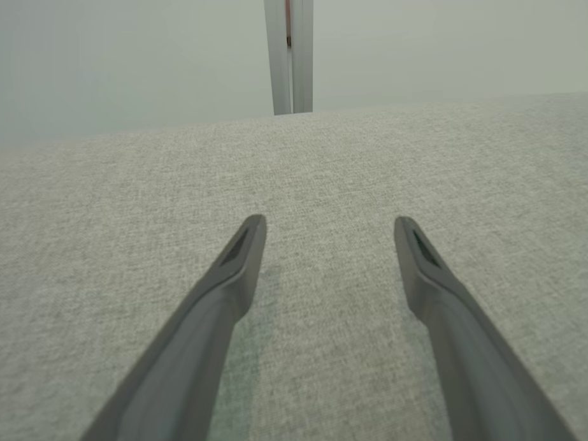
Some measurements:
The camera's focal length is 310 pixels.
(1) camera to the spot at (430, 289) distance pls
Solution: I'd say 7.3 centimetres.
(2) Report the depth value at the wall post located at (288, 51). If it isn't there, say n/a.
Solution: Roughly 52.3 centimetres from the viewpoint.
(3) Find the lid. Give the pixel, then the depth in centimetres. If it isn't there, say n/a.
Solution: n/a
